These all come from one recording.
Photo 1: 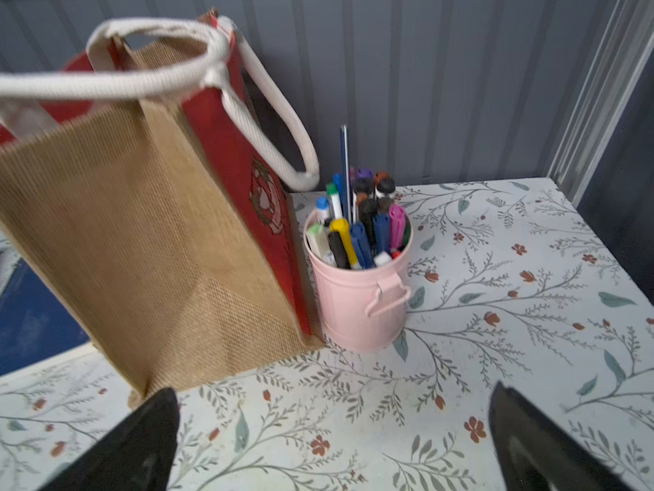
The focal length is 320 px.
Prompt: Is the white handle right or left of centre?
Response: Left

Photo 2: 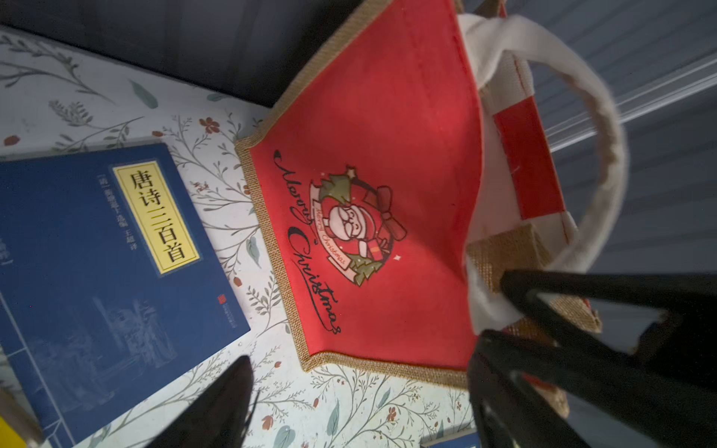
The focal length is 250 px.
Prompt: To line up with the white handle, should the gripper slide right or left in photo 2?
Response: Right

